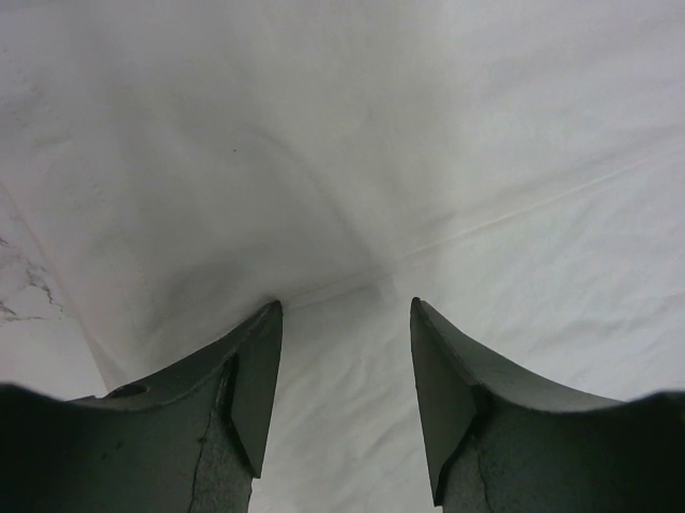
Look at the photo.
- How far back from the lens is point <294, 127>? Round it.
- 13cm
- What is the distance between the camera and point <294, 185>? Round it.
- 14cm
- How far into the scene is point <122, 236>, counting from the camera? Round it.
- 13cm
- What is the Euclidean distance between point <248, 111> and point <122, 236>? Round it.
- 6cm
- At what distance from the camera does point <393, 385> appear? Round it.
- 18cm
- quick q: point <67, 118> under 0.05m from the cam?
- No
